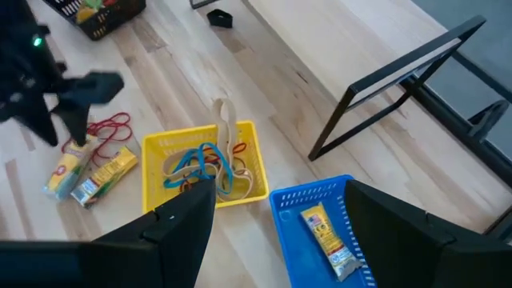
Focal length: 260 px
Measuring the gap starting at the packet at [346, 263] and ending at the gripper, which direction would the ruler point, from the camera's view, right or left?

left

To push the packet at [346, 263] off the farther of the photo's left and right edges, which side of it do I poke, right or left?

right

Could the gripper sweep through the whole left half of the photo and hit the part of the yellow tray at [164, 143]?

yes

